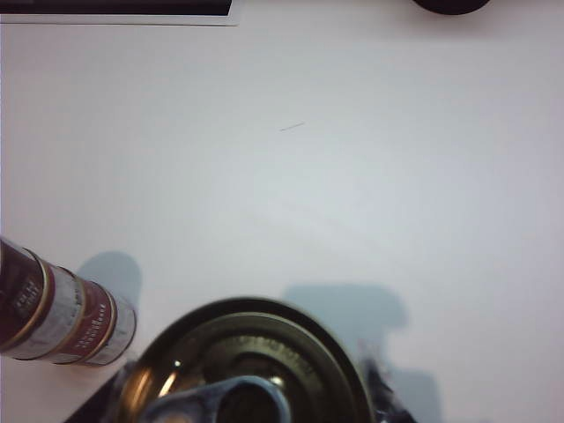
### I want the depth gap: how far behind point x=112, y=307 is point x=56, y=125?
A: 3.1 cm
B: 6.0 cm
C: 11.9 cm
C: 11.9 cm

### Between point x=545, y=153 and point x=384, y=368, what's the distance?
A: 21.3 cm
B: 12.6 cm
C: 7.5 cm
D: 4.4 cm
A: 21.3 cm

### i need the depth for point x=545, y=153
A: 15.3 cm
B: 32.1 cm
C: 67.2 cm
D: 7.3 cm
B: 32.1 cm

